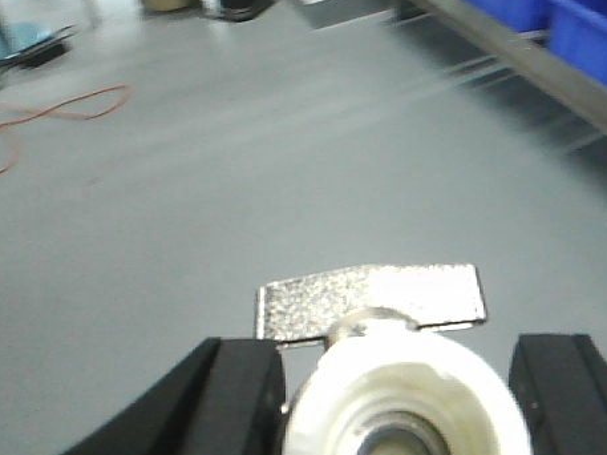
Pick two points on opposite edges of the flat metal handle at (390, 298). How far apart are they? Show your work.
True size: about 7.0 cm
Opposite edges: (255, 313), (481, 289)
Size in pixels = sqrt((481 - 255)^2 + (313 - 289)^2) = 227 px
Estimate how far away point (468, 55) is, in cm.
248.6
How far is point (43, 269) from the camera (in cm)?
168.4
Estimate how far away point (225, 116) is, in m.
2.226
